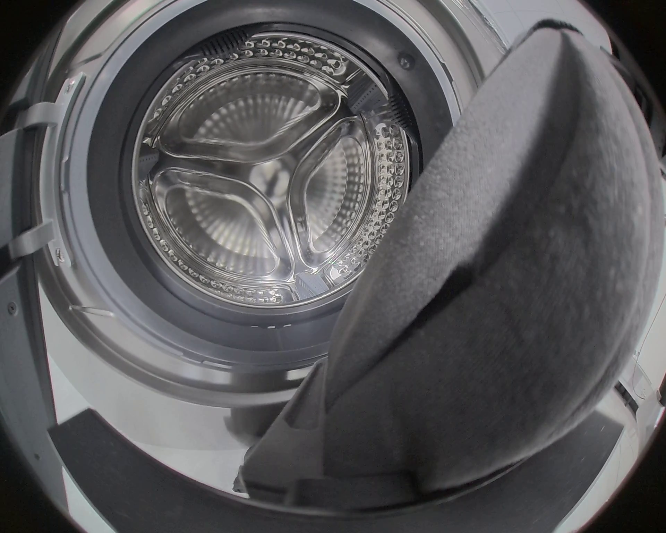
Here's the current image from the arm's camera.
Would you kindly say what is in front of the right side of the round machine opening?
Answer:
A large grey fabric-like item is in front of the right side of the round machine opening.
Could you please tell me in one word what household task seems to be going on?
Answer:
Laundry
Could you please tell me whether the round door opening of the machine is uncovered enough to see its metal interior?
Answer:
Yes, the shiny metal interior can be seen through the opening.
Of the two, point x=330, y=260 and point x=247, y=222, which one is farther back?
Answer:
From the camera's viewpoint, the farther of point x=330, y=260 and point x=247, y=222 is point x=330, y=260.
